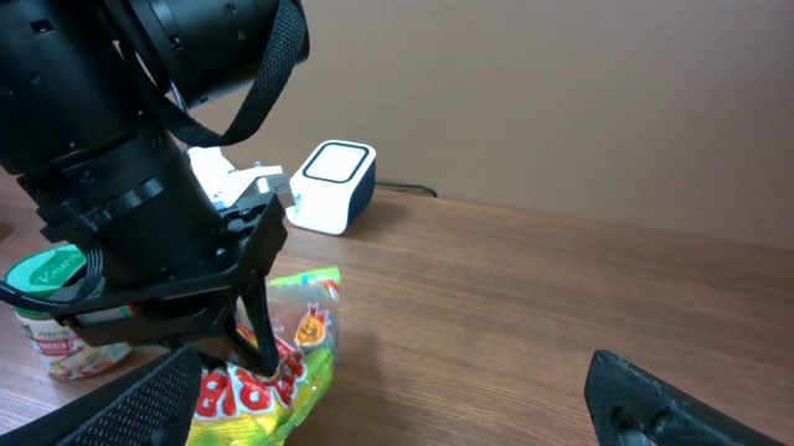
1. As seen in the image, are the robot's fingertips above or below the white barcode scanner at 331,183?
Below.
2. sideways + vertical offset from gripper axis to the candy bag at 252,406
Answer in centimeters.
Left by 7.6 centimeters and down by 10.8 centimeters.
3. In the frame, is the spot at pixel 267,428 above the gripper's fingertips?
No.
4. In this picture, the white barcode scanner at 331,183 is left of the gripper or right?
Left.
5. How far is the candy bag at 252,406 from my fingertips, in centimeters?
15.5 centimeters.
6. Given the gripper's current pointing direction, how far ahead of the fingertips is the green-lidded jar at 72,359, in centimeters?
14.8 centimeters.
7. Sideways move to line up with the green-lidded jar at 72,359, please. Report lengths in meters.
Left by 0.234 meters.
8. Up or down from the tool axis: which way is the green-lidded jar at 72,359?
Down.
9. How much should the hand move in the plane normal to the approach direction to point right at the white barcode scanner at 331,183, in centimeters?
Left by 8.0 centimeters and down by 9.5 centimeters.
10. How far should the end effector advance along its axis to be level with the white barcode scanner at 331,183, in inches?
16.0 inches.
